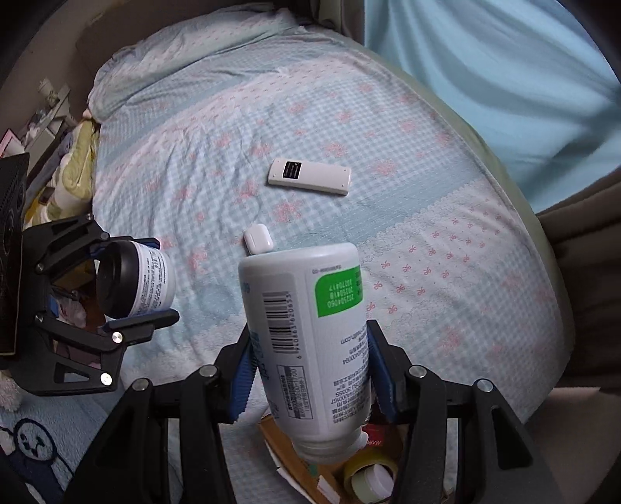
Comparing the point at (108, 273) with the white bottle near (311, 349), the object at greater depth is the point at (108, 273).
From the lens, the point at (316, 309) is about 7.6 centimetres away.
Of the point at (259, 399) and the point at (159, 226), the one nearer the lens is the point at (259, 399).
The point at (342, 383) appears at a camera distance of 7.9 centimetres.
